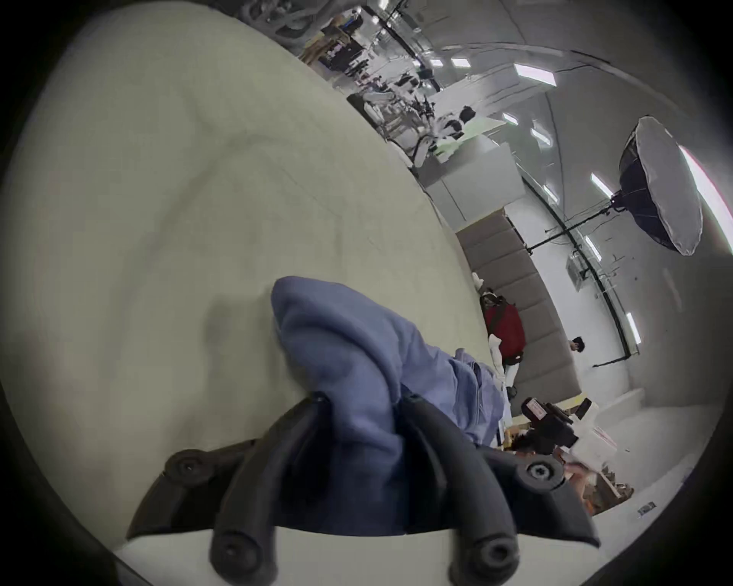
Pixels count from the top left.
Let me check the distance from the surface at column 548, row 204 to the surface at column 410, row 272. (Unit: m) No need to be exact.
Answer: 8.28 m
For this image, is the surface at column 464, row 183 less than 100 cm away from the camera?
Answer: nope
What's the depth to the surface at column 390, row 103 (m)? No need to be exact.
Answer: 2.71 m
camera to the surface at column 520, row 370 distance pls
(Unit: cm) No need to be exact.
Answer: 79 cm
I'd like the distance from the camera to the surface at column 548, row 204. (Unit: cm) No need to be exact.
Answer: 521 cm
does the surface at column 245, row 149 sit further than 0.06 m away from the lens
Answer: yep
